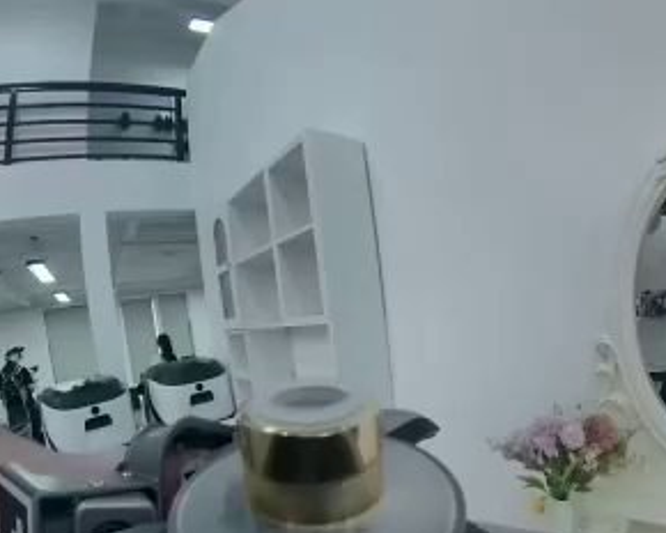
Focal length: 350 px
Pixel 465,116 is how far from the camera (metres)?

0.944 metres

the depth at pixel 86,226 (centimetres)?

240.5 centimetres

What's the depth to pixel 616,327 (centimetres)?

60.4 centimetres

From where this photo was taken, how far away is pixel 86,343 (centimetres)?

477.4 centimetres

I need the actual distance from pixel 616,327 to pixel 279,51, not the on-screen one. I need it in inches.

73.8 inches

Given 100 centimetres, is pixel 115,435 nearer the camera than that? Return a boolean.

False

